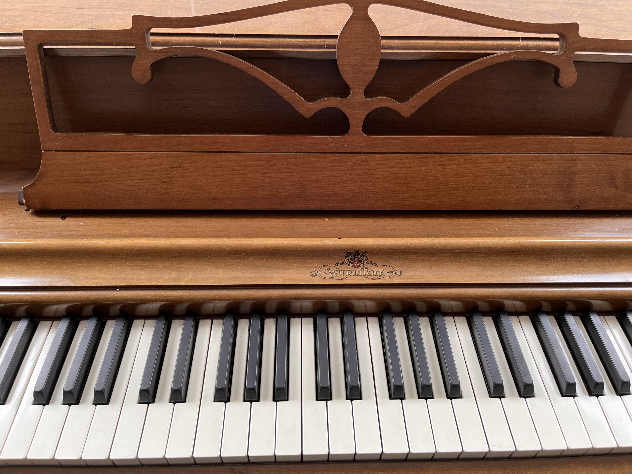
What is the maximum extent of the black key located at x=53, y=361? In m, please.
0.089
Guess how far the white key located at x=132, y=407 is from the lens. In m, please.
0.531
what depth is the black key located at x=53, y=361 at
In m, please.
0.550
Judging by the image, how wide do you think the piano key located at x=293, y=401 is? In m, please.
0.020
